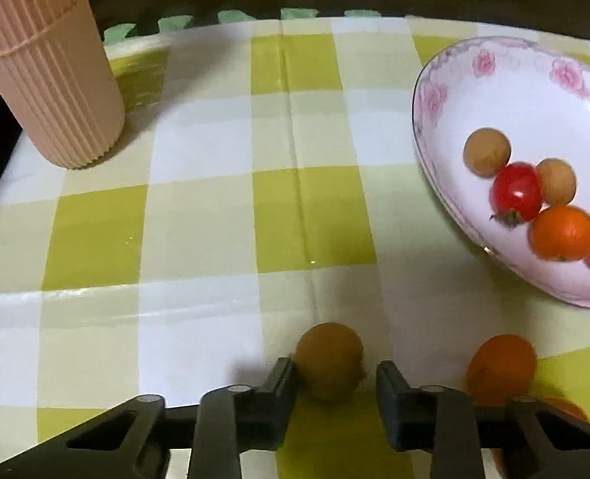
Q1. Measure how far the point at (x=499, y=329) and the point at (x=167, y=80) are from each other. Measure in cm.
A1. 23.9 centimetres

Q2. How far off is the point at (x=499, y=329) from whoever took this picture in cm?
A2. 17.5 centimetres

Q3. Tell me which of the point at (x=366, y=63) and the point at (x=347, y=401) sits nearer to the lens.
A3. the point at (x=347, y=401)

Q4. Depth comparison between the point at (x=388, y=120) and the point at (x=114, y=265): which is farther?
A4. the point at (x=388, y=120)

Q5. From where this photo was taken, how far away is the point at (x=167, y=80) in cm?
A5. 24.6 centimetres

Q6. I need to know: is the point at (x=388, y=119) over 30 centimetres from the camera? Write 1 for yes and 0 for no.
A6. 0

Q7. What distance separates the point at (x=388, y=120) from the point at (x=366, y=63) in cm?
A7. 5.1 centimetres

